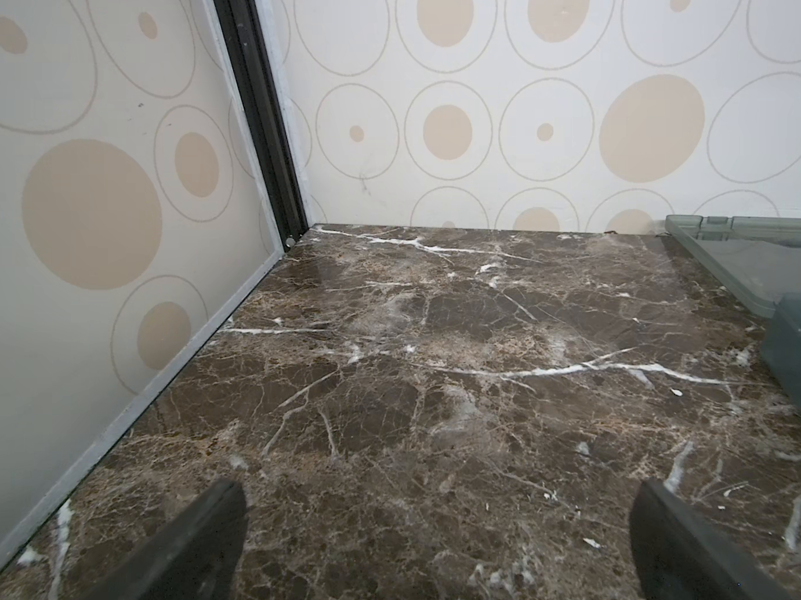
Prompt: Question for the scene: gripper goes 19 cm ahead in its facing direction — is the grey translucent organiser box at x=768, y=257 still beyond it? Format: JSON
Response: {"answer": true}

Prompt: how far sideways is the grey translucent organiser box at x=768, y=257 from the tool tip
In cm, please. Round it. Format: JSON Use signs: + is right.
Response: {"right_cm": 33}

